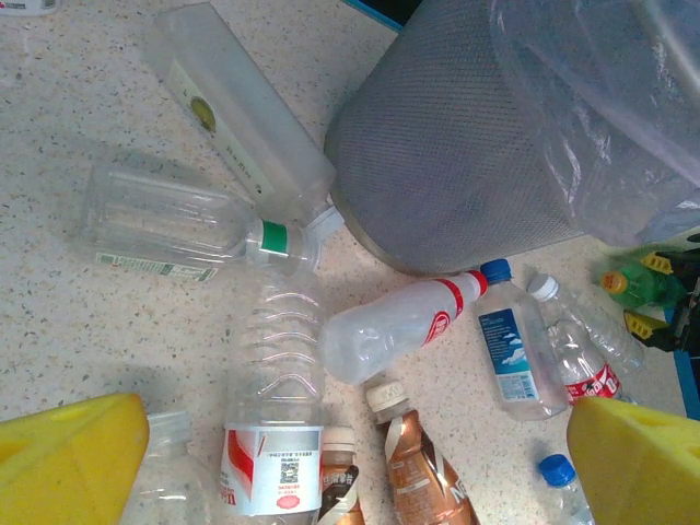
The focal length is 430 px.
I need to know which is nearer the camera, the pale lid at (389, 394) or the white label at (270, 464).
The white label.
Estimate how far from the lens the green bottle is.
59.6 centimetres.
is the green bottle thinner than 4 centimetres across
No.
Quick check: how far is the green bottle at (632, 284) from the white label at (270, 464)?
57.1 centimetres.
